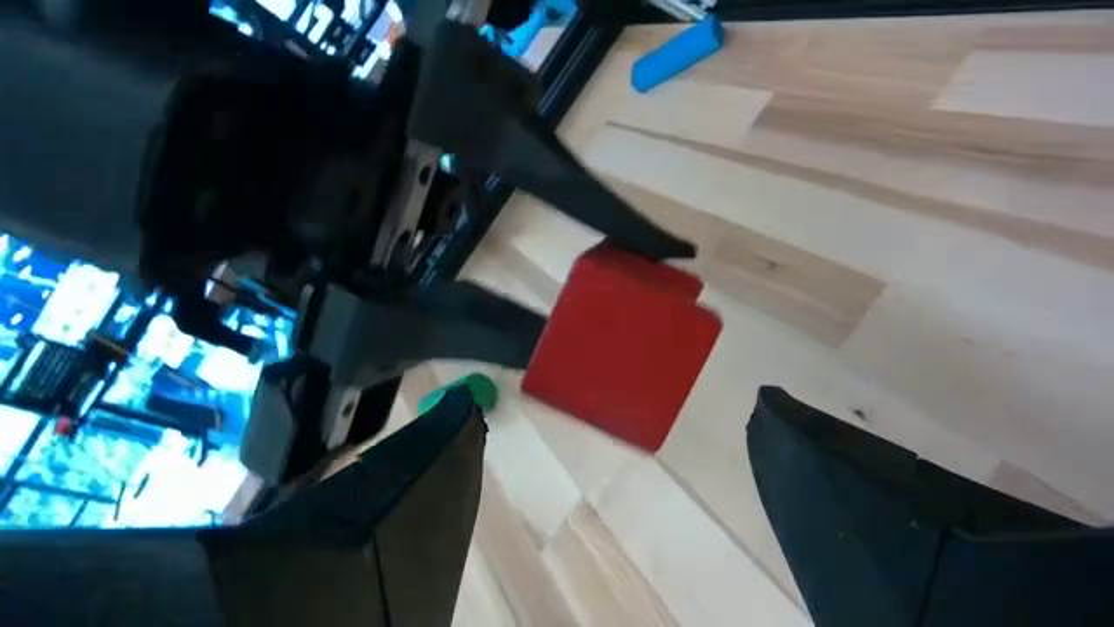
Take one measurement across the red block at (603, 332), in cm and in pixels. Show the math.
Physical size ≈ 2.9 cm
Opposite edges: (553, 309), (697, 376)
Size in the image = sqrt((697 - 553)^2 + (376 - 309)^2) = 159 px
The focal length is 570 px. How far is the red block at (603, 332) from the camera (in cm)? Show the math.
Depth = focal length * physical size / size in the image = 570 * 2.9 / 159 = 10.4 cm
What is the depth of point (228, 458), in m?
3.57
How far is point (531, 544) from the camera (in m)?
0.33
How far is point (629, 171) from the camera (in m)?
0.43
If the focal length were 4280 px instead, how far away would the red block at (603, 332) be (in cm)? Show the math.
Depth = focal length * physical size / size in the image = 4280 * 2.9 / 159 = 78.1 cm
